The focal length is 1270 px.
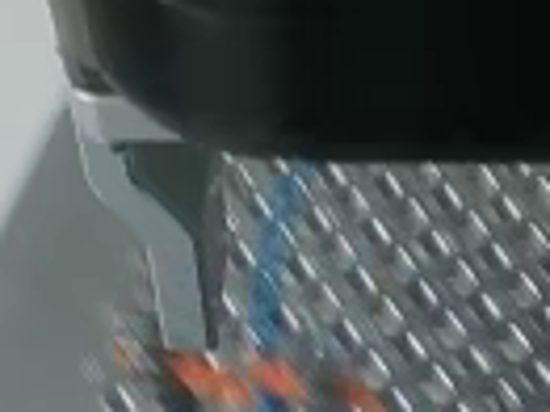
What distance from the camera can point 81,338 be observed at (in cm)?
39.6

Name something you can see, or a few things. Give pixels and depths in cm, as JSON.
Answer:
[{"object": "orange-marked clip", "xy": [241, 384], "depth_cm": 38.3}]

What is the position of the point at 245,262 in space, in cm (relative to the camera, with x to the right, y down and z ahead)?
(-0.9, 1.8, 41.0)

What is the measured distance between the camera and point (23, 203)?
16.90 inches

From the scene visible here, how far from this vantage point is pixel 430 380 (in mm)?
380

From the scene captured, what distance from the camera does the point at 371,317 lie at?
1.296ft

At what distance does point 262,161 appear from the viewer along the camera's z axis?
0.435 m

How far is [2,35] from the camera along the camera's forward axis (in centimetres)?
48.8

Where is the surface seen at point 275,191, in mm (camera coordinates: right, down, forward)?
(0, -5, 427)

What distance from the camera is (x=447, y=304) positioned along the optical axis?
0.396 m

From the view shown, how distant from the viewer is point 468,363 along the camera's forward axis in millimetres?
383
